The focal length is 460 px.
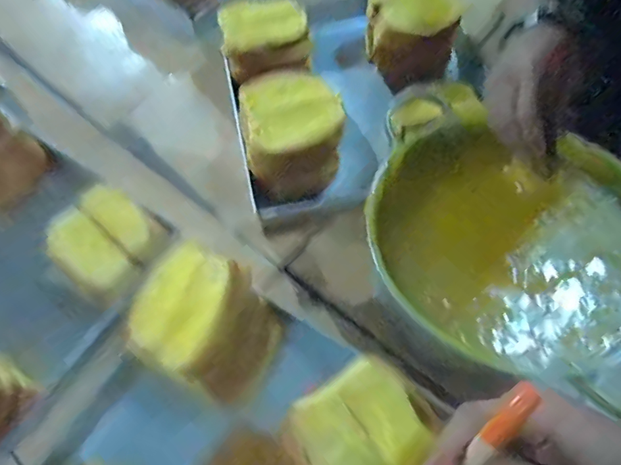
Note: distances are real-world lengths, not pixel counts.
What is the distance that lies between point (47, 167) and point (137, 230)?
0.864 feet

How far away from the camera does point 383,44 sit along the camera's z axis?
2.518 feet

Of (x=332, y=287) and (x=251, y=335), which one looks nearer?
(x=251, y=335)

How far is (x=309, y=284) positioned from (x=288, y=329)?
99mm

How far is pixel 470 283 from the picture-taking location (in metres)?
0.48

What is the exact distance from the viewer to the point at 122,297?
55.2 cm

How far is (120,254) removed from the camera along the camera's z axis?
1.881ft

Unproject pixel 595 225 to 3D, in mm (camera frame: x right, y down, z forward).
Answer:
(304, -7, 498)

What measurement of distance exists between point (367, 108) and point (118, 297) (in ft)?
1.62

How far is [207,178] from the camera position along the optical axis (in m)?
0.76

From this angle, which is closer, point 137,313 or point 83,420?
point 137,313

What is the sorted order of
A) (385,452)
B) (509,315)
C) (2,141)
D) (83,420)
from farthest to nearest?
(2,141) → (83,420) → (509,315) → (385,452)

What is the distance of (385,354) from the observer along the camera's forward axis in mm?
601

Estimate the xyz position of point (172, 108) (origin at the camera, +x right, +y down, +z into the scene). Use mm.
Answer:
(-255, -228, 830)

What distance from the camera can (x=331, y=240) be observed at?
2.154 ft

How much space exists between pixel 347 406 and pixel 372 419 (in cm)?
2.3

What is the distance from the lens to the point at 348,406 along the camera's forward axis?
359mm

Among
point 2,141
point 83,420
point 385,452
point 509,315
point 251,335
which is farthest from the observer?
point 2,141

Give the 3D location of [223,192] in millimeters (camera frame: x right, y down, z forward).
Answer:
(-141, -66, 738)

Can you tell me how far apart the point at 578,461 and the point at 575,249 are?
294mm

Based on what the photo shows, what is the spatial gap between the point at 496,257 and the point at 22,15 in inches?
39.28

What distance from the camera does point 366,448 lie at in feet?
1.14
